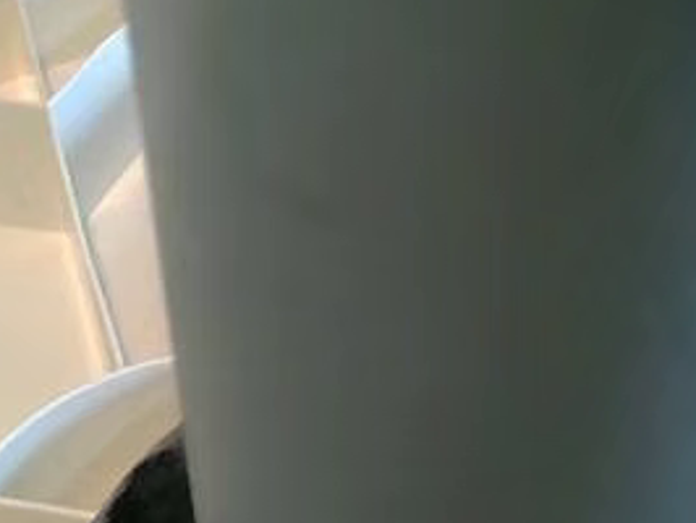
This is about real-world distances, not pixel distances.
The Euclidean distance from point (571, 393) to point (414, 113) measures 0.6 in.
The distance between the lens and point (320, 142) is 1.9 in.
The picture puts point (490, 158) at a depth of 1.8 in.
